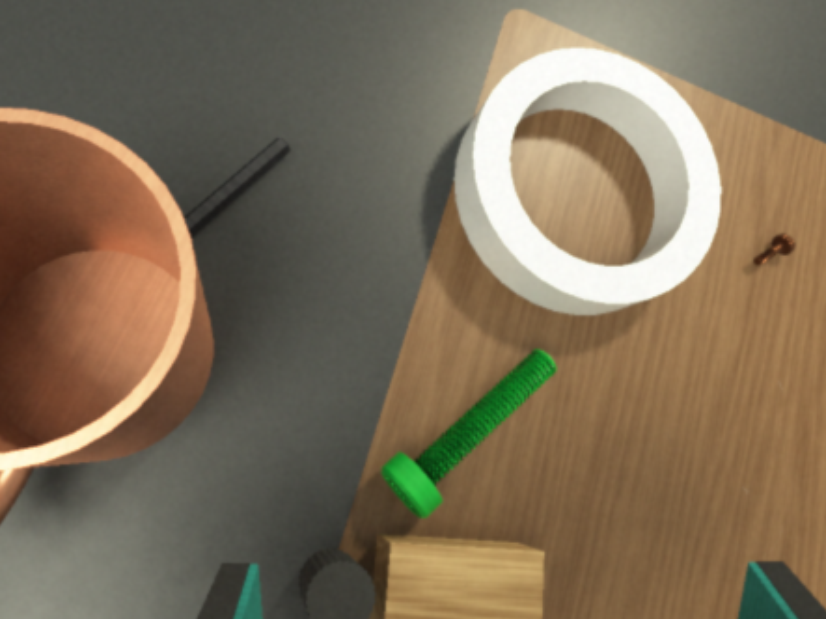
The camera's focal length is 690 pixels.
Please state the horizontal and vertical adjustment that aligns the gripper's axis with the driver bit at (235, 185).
8.2 centimeters left, 7.4 centimeters up
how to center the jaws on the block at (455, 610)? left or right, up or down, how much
0.5 centimeters left, 5.0 centimeters down
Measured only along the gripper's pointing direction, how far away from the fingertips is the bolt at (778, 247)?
about 16.3 centimeters
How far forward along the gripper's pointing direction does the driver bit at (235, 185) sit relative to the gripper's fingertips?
about 12.4 centimeters
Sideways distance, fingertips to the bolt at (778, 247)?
14.1 centimeters right
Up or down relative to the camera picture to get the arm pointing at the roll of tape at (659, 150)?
up
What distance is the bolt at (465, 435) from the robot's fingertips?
about 8.7 centimeters
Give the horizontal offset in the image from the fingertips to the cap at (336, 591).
4.2 centimeters left
